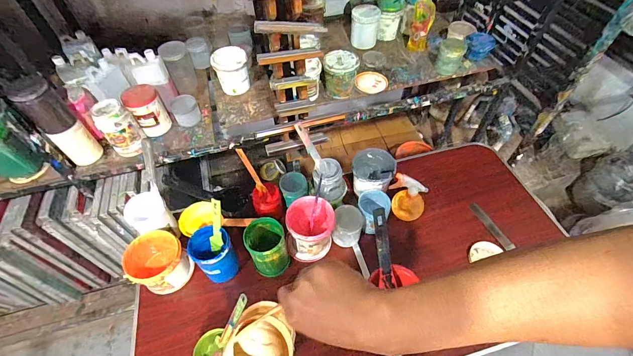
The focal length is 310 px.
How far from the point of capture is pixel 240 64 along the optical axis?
108.3 cm

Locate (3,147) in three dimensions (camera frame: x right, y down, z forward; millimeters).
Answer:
(-861, -85, 839)

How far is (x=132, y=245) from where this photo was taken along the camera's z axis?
0.75 meters

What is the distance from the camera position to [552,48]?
1013 mm

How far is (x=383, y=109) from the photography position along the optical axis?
1.12 meters

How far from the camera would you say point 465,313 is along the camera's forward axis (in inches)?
9.56

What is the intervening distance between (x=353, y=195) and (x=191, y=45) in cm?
89.3

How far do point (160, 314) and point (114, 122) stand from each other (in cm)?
55.1

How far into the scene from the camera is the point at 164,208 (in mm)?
826

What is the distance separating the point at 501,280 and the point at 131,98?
3.416 ft

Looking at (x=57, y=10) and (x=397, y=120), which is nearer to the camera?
(x=57, y=10)

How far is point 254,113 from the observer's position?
110.2 cm

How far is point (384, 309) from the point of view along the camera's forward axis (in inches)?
10.52

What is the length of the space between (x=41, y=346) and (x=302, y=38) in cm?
170.4

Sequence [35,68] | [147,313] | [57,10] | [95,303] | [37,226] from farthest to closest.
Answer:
[95,303], [57,10], [37,226], [35,68], [147,313]

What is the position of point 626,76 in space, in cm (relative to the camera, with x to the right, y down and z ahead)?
(152.8, -50.2, 150.5)

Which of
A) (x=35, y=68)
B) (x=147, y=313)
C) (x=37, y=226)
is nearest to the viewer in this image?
(x=147, y=313)

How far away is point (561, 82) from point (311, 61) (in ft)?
2.73

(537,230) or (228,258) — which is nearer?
(228,258)

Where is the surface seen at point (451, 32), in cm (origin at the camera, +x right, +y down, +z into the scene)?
(57.8, -62.1, 130.3)

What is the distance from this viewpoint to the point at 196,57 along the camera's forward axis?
1211 millimetres

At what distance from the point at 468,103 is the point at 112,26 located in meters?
1.78
